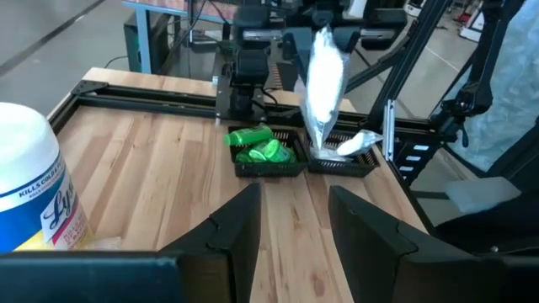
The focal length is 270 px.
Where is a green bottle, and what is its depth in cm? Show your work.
Position in the image: (248, 135)
Edges: (224, 140), (271, 131)
Span in the image = sqrt((271 - 224)^2 + (140 - 131)^2) = 48 px
Real span: about 9.5 cm
Depth = focal length * real span / span in the image = 270 * 9.5 / 48 = 53.4 cm
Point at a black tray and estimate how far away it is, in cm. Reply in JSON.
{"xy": [248, 169], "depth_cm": 52.4}
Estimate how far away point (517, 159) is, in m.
1.95
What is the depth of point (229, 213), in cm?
7.8
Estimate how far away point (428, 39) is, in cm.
60.5
